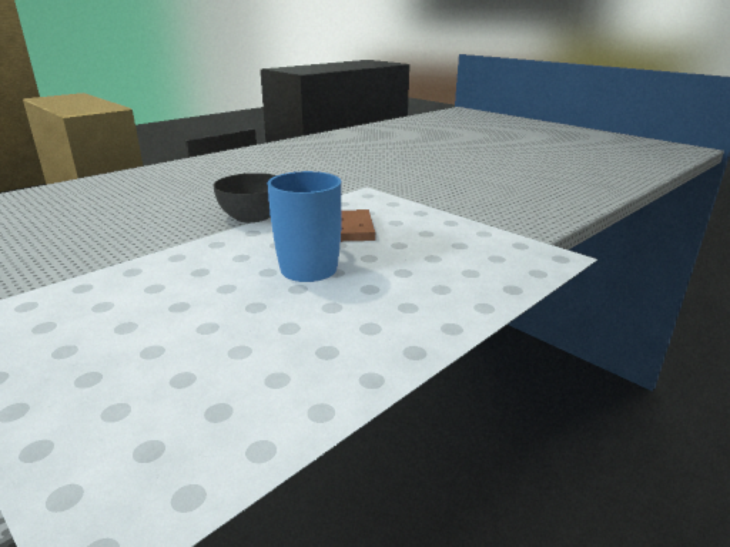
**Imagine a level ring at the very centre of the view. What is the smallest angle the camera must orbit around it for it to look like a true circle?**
63 deg

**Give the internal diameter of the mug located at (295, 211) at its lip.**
3 in

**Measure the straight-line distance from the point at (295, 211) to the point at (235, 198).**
8 in

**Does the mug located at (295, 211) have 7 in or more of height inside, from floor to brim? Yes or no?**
No

